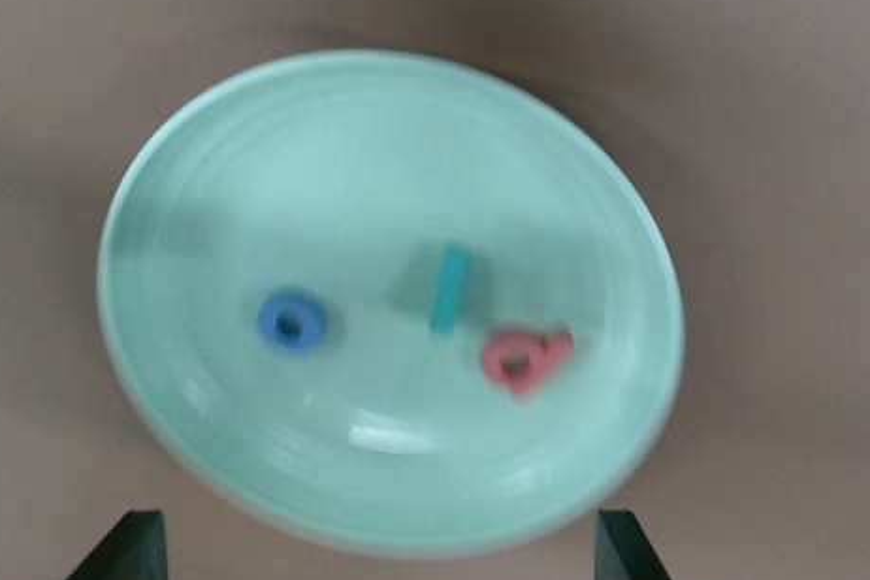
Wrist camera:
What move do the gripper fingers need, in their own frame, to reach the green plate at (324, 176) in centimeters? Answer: Left by 2 cm, up by 8 cm and forward by 9 cm.
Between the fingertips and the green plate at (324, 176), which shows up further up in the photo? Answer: The green plate at (324, 176).
